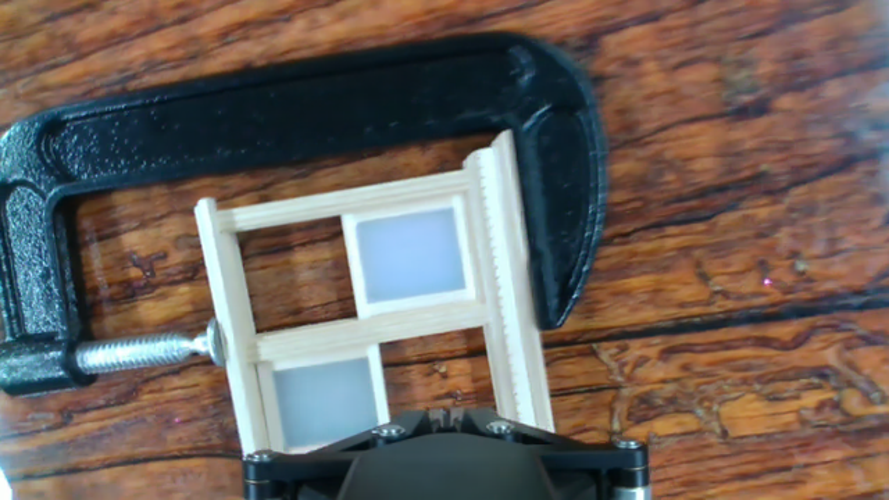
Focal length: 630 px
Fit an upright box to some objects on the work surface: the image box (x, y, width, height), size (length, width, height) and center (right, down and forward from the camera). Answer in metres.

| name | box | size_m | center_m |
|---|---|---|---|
| wooden miniature window frame | [196, 131, 358, 322] | [0.148, 0.130, 0.027] | [-0.031, 0.027, 0.300] |

